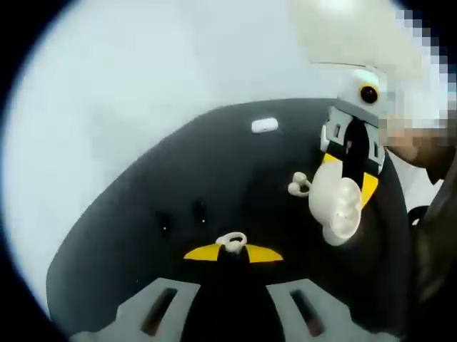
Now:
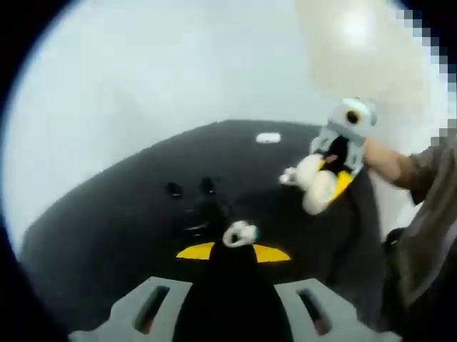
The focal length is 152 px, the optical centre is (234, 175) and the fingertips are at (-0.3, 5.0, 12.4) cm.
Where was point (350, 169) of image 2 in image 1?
[375, 163]
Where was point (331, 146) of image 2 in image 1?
[346, 134]
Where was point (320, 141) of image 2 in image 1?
[332, 128]
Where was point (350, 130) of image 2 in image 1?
[367, 112]
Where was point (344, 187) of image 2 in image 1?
[372, 192]
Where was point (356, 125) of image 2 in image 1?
[374, 105]
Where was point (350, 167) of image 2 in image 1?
[374, 160]
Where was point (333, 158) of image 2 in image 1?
[348, 147]
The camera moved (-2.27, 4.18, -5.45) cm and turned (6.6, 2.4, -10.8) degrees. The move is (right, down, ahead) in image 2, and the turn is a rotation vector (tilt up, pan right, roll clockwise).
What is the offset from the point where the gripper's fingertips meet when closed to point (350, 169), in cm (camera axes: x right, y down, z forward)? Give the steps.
Match in image 1: (375, 163)
Lens distortion: too large to triangulate
Estimated depth ≈ 17.3 cm
Right of the camera ≈ 17.0 cm
Down from the camera ≈ -0.9 cm
From the fingertips = (right, down, depth) − fingertips = (17.0, -0.9, 17.3) − (-0.3, 5.0, 12.4) = (17.3, -5.9, 4.9) cm
Would the fingertips close on that exact spot? no
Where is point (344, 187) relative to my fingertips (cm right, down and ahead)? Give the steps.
Match in image 1: (372, 192)
Lens distortion: too large to triangulate
Estimated depth ≈ 15.8 cm
Right of the camera ≈ 14.3 cm
Down from the camera ≈ 1.6 cm
From the fingertips = (right, down, depth) − fingertips = (14.3, 1.6, 15.8) − (-0.3, 5.0, 12.4) = (14.6, -3.4, 3.4) cm
Would the fingertips close on that exact spot? no
